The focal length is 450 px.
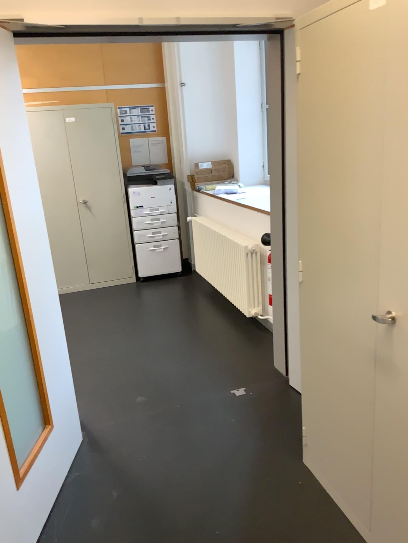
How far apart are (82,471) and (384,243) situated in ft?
5.73

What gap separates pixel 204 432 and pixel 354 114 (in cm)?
175

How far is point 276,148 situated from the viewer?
2.51m

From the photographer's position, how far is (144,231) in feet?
16.0

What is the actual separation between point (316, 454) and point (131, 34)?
207 centimetres

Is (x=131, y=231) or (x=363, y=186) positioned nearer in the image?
(x=363, y=186)

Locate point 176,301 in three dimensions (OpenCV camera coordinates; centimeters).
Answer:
(-26, 34, 434)

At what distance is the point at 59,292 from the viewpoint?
15.5 feet

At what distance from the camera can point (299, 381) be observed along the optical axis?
208 cm

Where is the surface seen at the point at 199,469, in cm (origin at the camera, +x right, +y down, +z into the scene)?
(-2, 96, 213)

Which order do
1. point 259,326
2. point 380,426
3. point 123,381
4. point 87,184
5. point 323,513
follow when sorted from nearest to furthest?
1. point 380,426
2. point 323,513
3. point 123,381
4. point 259,326
5. point 87,184

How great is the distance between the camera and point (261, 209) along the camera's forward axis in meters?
3.77

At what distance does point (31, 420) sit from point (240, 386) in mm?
1352

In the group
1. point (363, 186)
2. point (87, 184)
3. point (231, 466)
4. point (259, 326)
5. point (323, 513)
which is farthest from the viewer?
point (87, 184)

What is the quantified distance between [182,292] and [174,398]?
191cm

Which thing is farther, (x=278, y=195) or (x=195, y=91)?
(x=195, y=91)

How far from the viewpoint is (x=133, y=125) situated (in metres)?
4.75

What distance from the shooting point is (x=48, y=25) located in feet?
6.36

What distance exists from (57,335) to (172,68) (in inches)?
143

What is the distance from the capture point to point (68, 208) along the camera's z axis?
465 cm

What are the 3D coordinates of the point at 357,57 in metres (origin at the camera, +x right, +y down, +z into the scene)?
(0.45, -0.61, 1.32)

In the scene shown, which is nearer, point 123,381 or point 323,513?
point 323,513

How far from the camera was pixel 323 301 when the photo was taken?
1.74 metres
